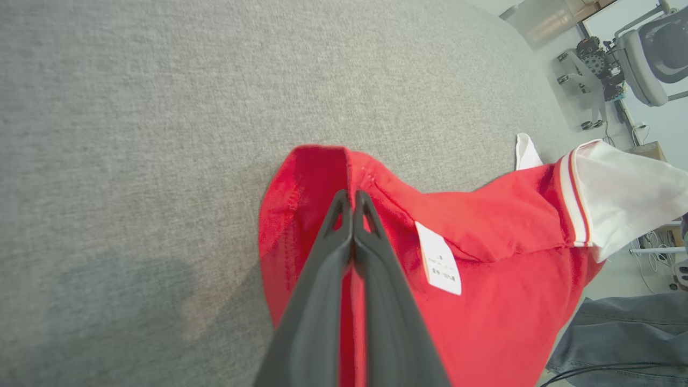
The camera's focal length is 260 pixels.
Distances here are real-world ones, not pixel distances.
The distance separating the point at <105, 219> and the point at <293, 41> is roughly 13.4 cm.
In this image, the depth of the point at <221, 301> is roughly 10.5 cm.
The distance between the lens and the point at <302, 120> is 14.6 cm.
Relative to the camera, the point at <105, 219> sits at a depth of 9.2 cm.
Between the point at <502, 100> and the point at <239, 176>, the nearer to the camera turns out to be the point at <239, 176>.
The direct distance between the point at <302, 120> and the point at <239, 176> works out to 4.8 cm.
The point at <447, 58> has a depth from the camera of 26.0 cm.
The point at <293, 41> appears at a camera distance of 16.0 cm.
